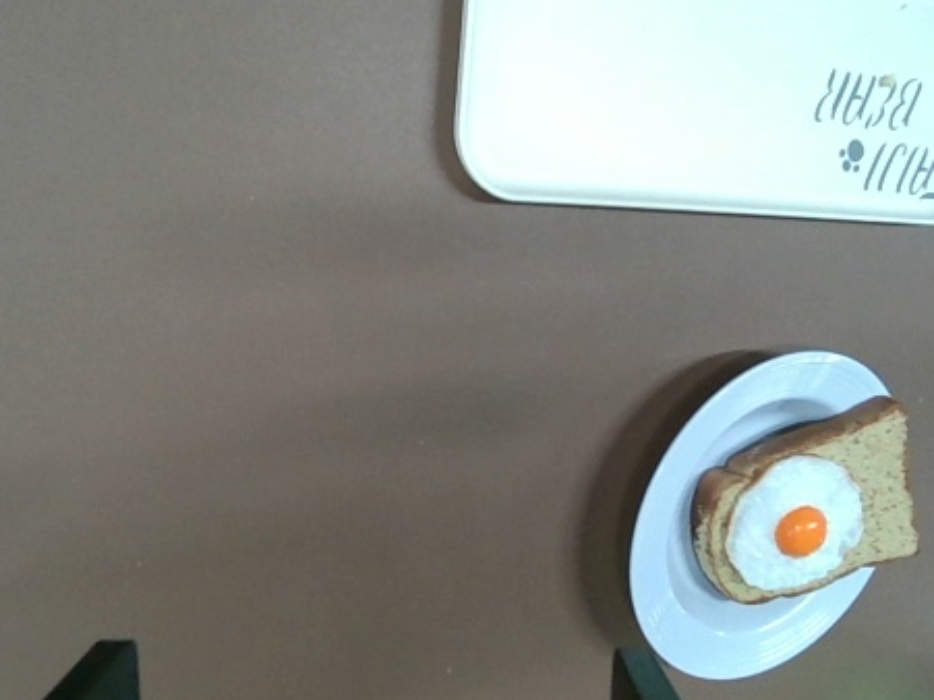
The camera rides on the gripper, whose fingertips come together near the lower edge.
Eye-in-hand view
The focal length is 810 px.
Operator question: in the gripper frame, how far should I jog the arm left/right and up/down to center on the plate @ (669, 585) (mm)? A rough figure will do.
159 millimeters to the right; 87 millimeters down
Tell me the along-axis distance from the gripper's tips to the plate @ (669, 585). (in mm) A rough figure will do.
approx. 321 millimeters
